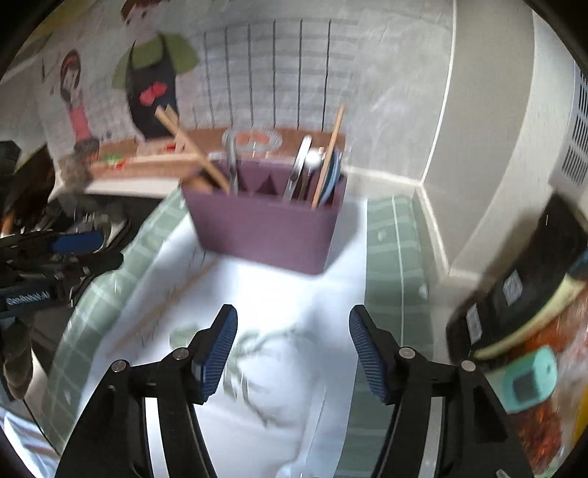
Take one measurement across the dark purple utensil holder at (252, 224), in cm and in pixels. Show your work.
Real span ≈ 12.5 cm
Edge pixels: (246, 259), (269, 162)
Span in the image = √((269 - 246)² + (259 - 162)²) = 100 px
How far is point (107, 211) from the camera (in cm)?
31.0
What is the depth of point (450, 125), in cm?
22.5
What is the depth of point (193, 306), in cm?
24.7
